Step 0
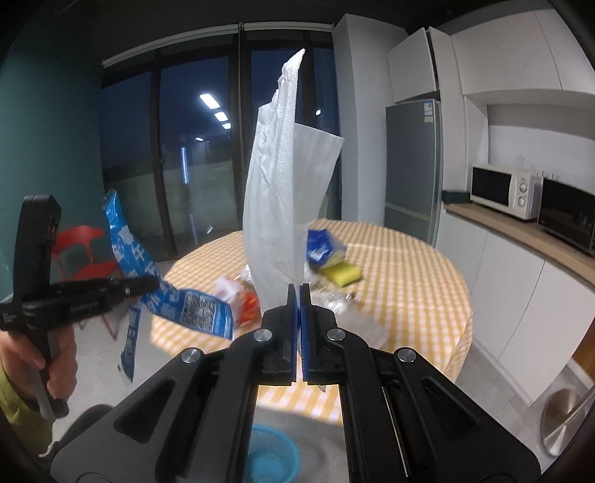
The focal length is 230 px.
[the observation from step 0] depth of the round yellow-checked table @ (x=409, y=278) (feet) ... 1.5
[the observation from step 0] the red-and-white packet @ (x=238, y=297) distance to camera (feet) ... 1.1
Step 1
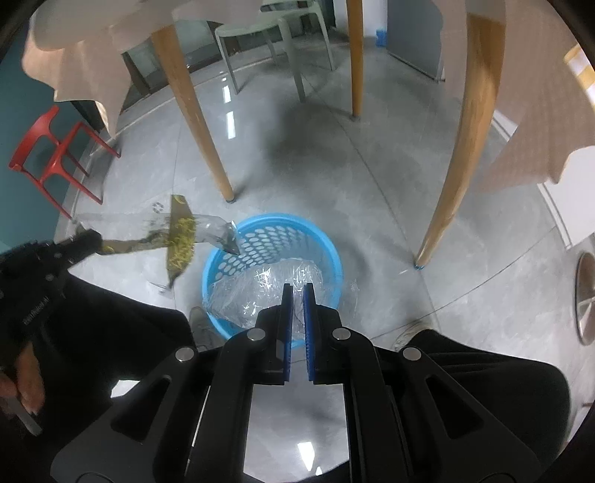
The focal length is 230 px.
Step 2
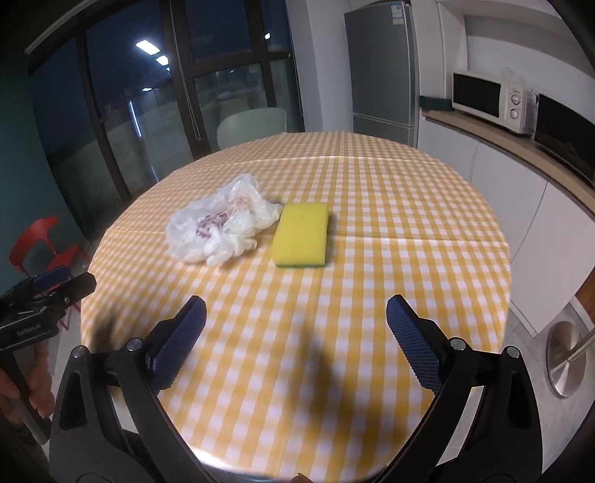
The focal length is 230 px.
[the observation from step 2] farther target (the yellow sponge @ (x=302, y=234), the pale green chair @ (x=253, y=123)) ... pale green chair
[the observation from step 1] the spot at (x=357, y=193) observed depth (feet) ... 2.4
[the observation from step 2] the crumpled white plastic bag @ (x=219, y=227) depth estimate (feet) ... 0.8
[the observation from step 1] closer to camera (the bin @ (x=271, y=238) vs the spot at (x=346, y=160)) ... bin @ (x=271, y=238)
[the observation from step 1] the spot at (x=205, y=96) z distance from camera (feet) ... 4.0
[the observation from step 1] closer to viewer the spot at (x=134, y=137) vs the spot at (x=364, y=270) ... spot at (x=364, y=270)
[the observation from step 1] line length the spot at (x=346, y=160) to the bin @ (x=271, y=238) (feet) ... 1.5
